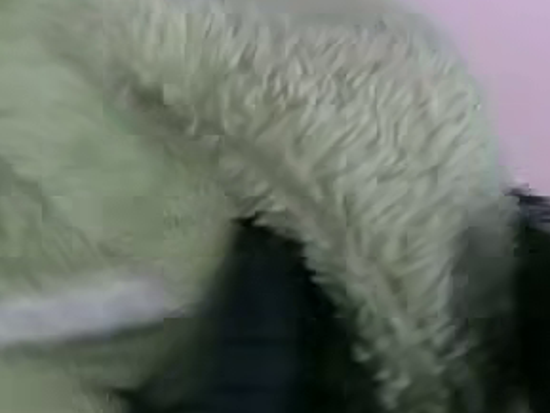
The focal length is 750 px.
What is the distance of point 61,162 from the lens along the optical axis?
0.107 metres

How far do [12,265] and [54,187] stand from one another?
0.014 metres

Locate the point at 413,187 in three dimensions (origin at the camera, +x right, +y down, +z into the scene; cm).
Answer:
(1.4, -0.2, 7.3)

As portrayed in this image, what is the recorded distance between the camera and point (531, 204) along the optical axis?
0.076 meters

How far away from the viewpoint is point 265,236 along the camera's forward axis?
67mm

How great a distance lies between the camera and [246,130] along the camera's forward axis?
75 millimetres

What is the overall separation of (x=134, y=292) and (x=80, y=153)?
20 mm

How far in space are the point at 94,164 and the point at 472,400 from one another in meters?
0.060

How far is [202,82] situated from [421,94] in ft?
0.075

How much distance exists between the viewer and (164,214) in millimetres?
101

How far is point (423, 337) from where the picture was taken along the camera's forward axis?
0.070 meters

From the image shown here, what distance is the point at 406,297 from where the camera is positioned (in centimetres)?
7.1

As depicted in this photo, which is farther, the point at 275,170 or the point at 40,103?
the point at 40,103

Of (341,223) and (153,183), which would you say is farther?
(153,183)

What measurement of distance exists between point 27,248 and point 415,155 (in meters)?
0.064

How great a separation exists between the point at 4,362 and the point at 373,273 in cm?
6.6

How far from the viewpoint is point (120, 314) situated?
106 mm

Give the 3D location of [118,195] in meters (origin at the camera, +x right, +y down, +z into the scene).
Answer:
(-0.021, -0.002, 0.104)

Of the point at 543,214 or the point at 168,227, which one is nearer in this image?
the point at 543,214

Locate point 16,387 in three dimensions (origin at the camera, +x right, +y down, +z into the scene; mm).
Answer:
(-36, 26, 111)

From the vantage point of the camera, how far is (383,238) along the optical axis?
7.1 centimetres
